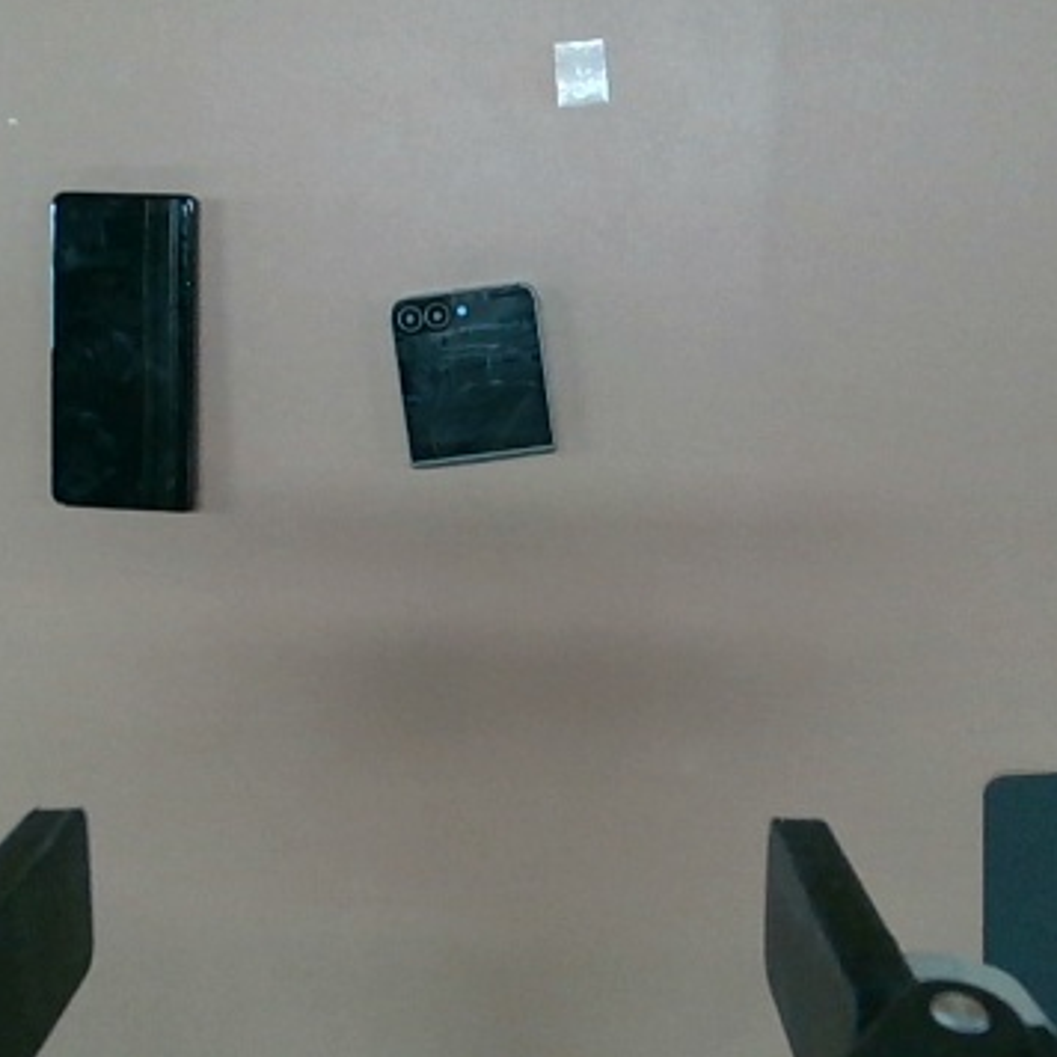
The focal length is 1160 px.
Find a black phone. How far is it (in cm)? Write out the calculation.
Position in the image: (123, 244)
Edges: (124, 194), (124, 509)
Span in the image = 509 − 194 = 315 px
Real span ≈ 15.5 cm
Depth = focal length × real span ÷ span in the image = 1160 × 15.5 ÷ 315 = 57.1 cm
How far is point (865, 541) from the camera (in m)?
0.57
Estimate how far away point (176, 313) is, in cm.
56.1
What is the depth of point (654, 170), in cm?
54.8
